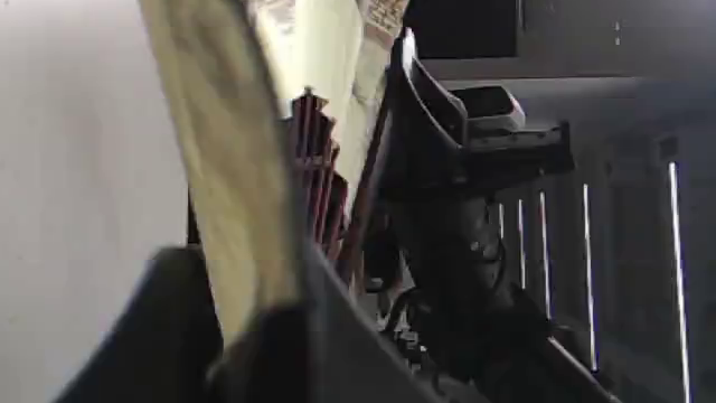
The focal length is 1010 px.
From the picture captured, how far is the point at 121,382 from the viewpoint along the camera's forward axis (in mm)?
85

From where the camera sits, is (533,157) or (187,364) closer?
(187,364)

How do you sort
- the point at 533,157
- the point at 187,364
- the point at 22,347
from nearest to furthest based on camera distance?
the point at 187,364 → the point at 22,347 → the point at 533,157

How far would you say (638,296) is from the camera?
6.23 metres

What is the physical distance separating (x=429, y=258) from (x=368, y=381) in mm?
547

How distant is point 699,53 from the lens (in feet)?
17.98

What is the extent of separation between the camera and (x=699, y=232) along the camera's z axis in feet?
18.78

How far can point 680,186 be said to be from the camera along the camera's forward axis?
5.83 meters

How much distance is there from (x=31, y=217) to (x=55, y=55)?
0.08 m

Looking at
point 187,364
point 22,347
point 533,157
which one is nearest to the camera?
point 187,364

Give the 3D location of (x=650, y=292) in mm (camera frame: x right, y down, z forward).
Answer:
(1633, 495, 6157)

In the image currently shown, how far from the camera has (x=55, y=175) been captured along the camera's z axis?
0.49 metres

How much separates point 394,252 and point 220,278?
553 mm

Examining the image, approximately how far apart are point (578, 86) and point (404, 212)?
17.611 feet

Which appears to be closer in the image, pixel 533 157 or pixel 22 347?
pixel 22 347

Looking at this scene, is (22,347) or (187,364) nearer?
(187,364)

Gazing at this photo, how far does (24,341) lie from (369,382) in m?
0.40

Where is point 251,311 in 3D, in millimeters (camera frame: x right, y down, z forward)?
(-10, 11, 100)

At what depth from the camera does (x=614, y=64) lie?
568.0 cm

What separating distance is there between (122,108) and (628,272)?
5.94 m

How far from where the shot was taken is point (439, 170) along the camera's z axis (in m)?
0.59

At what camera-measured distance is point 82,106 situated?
1.726ft

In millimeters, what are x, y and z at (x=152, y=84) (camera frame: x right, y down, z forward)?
(-139, -79, 675)
